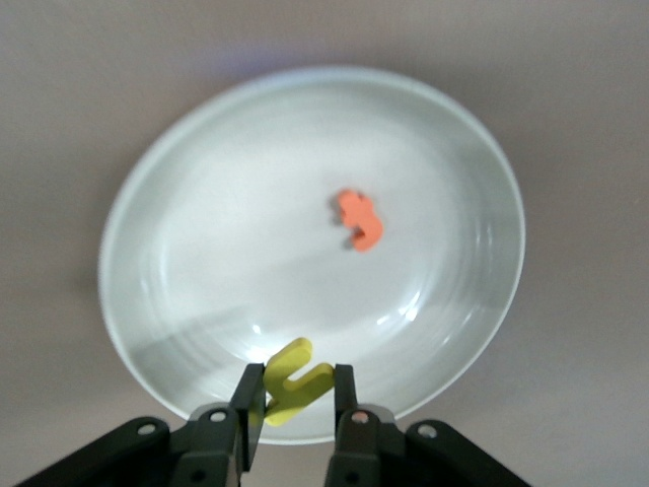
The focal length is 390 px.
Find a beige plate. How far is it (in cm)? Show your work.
Location: (203, 203)
Opposite edges: (101, 241), (524, 243)
Span in pixels = √((524 − 101)² + (243 − 241)²) = 423 px
True span ≈ 19.1 cm
Depth = focal length × true span / span in pixels = 390 × 19.1 / 423 = 17.6 cm
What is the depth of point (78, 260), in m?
0.178
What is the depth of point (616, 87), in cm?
19.6
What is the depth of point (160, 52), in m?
0.150
